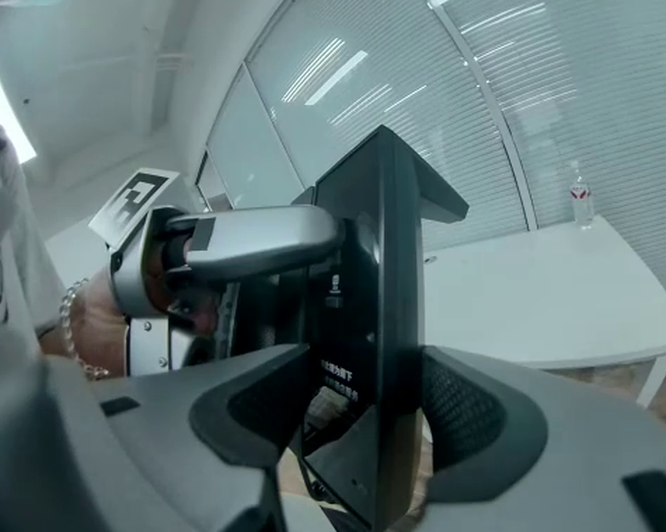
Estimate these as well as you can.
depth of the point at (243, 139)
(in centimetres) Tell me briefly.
Measured from the camera, the point at (243, 139) is 147.7 centimetres away.
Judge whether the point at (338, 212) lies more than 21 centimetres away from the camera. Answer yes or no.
no
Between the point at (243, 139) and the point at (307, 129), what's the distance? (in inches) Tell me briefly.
Straight-line distance, the point at (243, 139) to the point at (307, 129): 29.1 inches.
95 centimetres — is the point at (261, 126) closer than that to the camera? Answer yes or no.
no
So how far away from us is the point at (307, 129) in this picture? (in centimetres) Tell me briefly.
Along the camera's viewing axis, the point at (307, 129) is 106.0 centimetres out.
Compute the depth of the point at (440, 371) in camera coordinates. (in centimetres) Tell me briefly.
Measured from the camera, the point at (440, 371) is 8.2 centimetres away.
